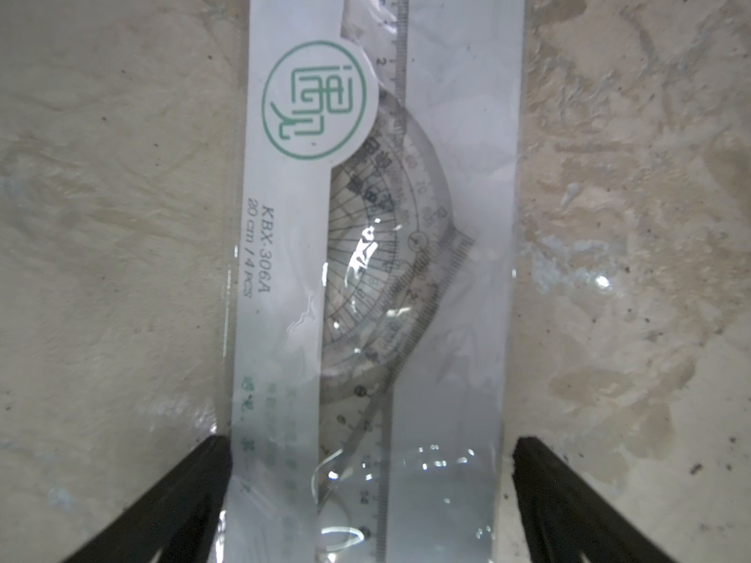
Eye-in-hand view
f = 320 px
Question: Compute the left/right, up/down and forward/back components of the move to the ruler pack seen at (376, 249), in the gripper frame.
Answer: 0.1 centimeters to the left / 5.3 centimeters up / 2.1 centimeters forward

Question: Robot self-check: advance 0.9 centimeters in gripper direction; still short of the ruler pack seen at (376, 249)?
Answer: Yes

